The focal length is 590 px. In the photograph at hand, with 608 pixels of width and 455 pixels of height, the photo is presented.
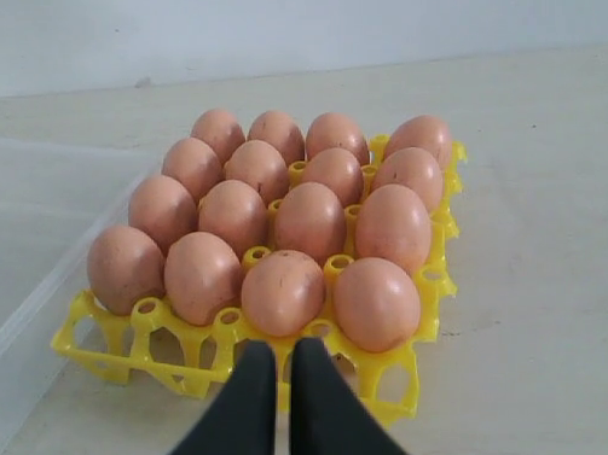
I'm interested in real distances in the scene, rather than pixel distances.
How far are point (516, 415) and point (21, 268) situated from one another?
334 millimetres

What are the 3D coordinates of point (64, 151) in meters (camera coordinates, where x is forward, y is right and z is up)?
(0.440, -0.178, 0.057)

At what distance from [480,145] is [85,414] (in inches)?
14.14

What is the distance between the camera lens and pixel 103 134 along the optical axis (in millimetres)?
575

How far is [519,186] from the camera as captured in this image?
0.447 m

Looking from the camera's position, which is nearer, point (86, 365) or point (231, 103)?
point (86, 365)

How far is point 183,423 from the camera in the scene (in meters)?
0.308

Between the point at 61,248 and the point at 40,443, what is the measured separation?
0.167m

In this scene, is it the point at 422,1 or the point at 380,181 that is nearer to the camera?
the point at 380,181

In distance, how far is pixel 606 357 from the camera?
32.0 centimetres

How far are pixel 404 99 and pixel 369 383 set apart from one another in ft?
1.179

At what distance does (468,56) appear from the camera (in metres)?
0.645

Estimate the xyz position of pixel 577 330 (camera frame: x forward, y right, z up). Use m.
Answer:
(0.336, 0.150, -0.057)

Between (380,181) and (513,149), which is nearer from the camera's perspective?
(380,181)

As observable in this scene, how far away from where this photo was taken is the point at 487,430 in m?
0.292

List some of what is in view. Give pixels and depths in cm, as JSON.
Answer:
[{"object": "yellow tray", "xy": [393, 383], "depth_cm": 30.0}]

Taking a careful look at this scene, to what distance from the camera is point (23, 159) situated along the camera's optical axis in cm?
45.8

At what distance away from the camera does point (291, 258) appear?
0.297 metres
